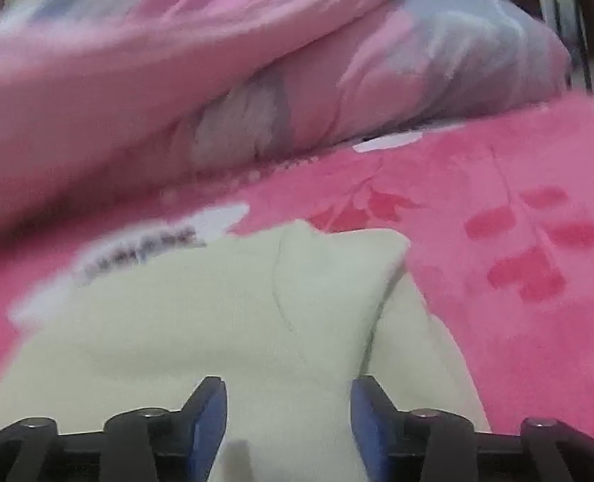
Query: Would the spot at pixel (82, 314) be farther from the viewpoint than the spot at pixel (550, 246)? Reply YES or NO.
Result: NO.
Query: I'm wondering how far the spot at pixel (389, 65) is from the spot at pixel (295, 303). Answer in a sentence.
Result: A straight line from the spot at pixel (295, 303) to the spot at pixel (389, 65) would be 52.2 cm long.
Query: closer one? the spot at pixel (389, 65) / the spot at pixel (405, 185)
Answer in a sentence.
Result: Looking at the spot at pixel (389, 65) and the spot at pixel (405, 185), the camera sits closer to the spot at pixel (405, 185).
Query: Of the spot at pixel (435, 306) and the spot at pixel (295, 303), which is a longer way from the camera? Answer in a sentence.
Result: Between the spot at pixel (435, 306) and the spot at pixel (295, 303), the object deeper in the scene is the spot at pixel (435, 306).
